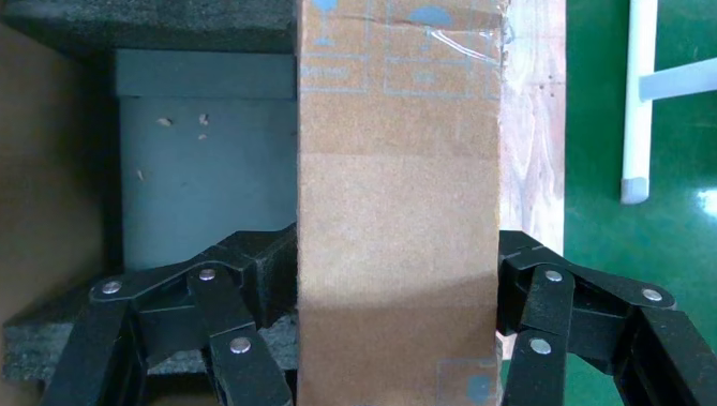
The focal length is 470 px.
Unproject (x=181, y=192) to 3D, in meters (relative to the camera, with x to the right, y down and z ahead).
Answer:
(-0.161, -0.010, 0.424)

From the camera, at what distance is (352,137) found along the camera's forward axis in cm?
11.7

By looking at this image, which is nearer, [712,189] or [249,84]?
[249,84]

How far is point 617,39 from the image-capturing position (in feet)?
3.956

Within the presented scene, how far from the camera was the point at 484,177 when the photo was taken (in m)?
0.121

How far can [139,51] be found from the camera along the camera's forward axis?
37.6 cm

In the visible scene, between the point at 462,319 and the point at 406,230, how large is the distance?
28 millimetres

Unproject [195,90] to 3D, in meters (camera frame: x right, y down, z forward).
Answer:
(-0.138, -0.096, 0.393)

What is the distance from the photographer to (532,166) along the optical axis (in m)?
1.064

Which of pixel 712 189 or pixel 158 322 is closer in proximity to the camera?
pixel 158 322

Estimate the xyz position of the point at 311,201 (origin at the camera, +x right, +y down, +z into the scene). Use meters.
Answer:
(-0.012, 0.000, 0.117)

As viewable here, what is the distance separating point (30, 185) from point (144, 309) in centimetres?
32.0

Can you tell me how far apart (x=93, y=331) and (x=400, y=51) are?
92 millimetres

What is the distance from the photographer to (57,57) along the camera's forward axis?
1.214 ft

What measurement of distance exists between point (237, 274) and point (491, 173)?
0.226 ft

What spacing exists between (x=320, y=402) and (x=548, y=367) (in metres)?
0.062

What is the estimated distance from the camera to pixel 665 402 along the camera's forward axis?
8.9 centimetres

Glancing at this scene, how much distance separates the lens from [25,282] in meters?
0.343

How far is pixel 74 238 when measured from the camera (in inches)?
15.82

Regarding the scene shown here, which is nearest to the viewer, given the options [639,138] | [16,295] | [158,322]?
[158,322]

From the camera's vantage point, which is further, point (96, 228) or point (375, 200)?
point (96, 228)

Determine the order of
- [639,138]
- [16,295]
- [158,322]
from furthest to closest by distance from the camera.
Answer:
[639,138]
[16,295]
[158,322]

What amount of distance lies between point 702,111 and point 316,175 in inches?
59.68
